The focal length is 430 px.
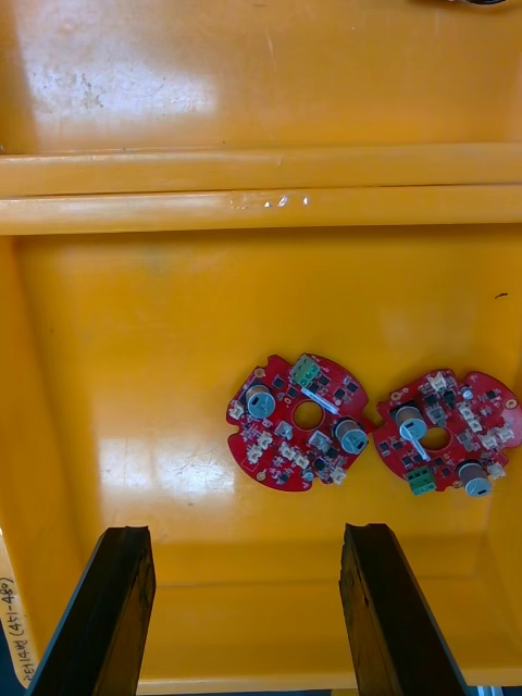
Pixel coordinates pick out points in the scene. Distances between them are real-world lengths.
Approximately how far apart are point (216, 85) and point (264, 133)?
33 mm

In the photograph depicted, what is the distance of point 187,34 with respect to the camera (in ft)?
0.682

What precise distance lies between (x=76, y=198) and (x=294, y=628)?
0.310 metres

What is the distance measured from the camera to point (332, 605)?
31.4 cm

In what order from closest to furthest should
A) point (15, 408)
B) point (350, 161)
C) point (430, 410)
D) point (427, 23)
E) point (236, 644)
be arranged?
point (350, 161) < point (427, 23) < point (15, 408) < point (430, 410) < point (236, 644)

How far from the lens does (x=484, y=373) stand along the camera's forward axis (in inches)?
10.04

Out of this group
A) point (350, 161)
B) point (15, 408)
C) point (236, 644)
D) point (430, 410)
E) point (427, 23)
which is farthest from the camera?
point (236, 644)

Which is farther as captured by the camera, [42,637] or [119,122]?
[42,637]

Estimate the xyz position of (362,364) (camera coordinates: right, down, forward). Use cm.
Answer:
(7.0, 1.7, 26.7)

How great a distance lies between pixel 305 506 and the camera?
0.302 meters

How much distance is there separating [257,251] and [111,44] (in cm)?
12.5

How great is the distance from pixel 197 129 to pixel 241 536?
10.64 inches

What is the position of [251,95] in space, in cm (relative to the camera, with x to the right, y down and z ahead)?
(0.1, -12.4, 21.7)

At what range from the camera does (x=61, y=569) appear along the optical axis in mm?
292

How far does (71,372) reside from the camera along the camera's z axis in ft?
0.877

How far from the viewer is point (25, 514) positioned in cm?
25.5

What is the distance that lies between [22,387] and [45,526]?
9.5 centimetres

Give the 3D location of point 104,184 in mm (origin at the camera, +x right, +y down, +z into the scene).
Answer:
(-58, -61, 170)

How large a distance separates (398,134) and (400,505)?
0.796 ft

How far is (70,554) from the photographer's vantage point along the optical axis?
302mm

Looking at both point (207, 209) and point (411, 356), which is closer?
point (207, 209)

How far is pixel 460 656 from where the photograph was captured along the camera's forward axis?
282mm

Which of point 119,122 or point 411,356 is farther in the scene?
point 411,356
